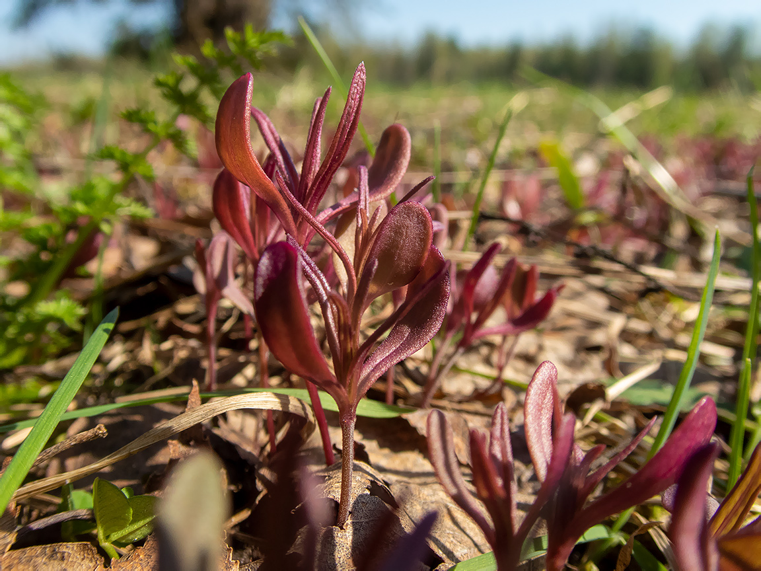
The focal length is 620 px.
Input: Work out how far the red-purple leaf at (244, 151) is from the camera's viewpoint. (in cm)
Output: Somewhere near 7.3 cm.
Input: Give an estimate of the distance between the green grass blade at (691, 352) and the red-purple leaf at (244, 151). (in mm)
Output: Somewhere around 75 mm.
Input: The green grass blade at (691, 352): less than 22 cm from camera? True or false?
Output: True
